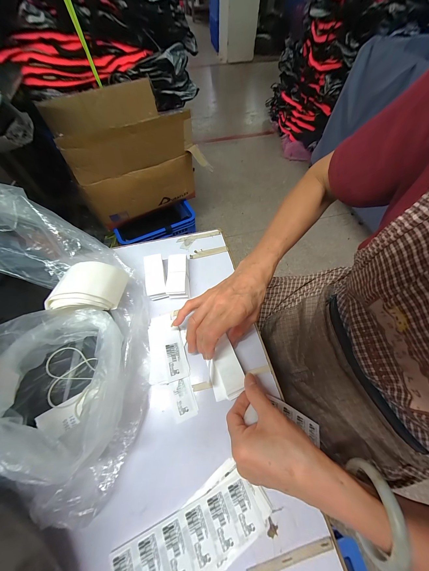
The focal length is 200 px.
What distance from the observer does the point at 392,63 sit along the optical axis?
1.01 m

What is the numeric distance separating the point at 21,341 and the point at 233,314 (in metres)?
0.24

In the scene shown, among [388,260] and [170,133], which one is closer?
[388,260]

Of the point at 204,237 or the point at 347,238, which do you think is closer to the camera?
the point at 204,237

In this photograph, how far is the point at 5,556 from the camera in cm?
15.3

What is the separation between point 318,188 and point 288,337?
0.25m

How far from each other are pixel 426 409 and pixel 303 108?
2.26 metres

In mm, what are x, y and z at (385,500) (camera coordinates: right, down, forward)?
(140, 177, 165)

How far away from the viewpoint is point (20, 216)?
0.958 feet

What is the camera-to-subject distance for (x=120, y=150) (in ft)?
2.59

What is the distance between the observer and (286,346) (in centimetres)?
35.4

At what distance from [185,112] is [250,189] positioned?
0.93 m

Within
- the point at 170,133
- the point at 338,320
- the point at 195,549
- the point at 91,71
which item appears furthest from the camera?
the point at 91,71

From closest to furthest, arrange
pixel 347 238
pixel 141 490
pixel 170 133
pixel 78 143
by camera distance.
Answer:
pixel 141 490
pixel 78 143
pixel 170 133
pixel 347 238

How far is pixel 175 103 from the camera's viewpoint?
1.12 m

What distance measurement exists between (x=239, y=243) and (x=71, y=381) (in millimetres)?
1237

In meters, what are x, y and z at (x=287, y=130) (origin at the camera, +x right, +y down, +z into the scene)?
(0.650, -1.383, 1.783)

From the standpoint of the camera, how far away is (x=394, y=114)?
20.4 cm

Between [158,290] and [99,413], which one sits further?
[158,290]

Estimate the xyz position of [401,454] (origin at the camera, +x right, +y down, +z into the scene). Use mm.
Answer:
(241, 218, 258)

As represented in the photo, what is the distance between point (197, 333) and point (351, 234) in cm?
152.1

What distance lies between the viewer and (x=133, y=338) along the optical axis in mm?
288

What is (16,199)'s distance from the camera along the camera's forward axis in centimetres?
28.1
